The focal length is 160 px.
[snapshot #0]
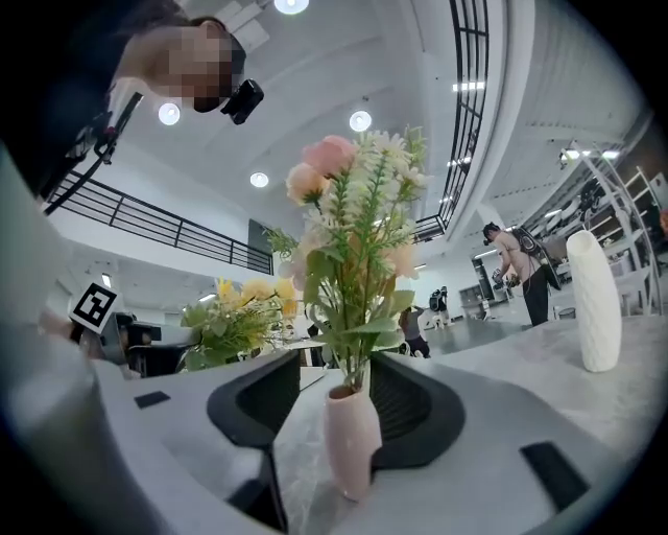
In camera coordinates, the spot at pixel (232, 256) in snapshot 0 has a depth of 13 ft.
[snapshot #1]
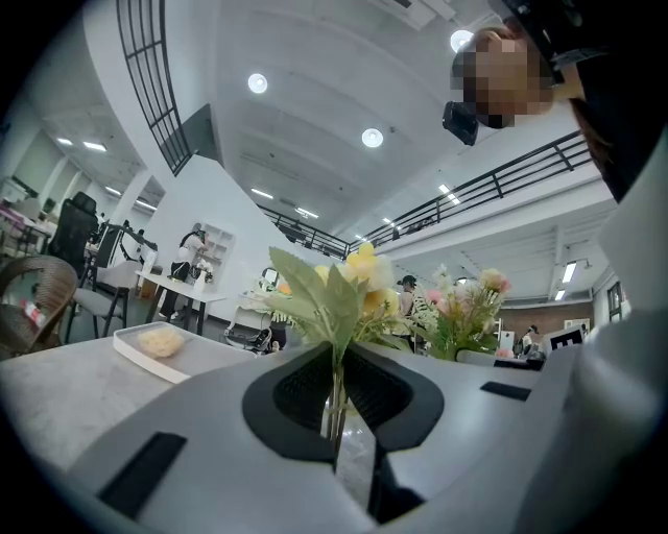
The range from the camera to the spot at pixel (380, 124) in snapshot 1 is 11 ft.
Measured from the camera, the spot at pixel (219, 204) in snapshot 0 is 13 ft away.
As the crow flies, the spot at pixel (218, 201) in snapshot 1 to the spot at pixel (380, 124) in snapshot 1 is 15 ft.
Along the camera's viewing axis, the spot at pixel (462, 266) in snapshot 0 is 15 ft out.
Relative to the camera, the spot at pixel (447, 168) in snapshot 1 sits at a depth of 13 ft.
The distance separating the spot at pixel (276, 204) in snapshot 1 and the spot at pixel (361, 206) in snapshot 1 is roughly 15 ft.
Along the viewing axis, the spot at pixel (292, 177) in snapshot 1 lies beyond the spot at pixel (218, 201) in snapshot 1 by 10 ft.
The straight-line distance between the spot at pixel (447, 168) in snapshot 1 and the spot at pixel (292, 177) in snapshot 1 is 19 ft.
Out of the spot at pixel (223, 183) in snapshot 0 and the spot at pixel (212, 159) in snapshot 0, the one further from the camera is the spot at pixel (223, 183) in snapshot 0.
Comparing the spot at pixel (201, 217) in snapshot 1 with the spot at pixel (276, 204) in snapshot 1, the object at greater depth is the spot at pixel (276, 204) in snapshot 1.
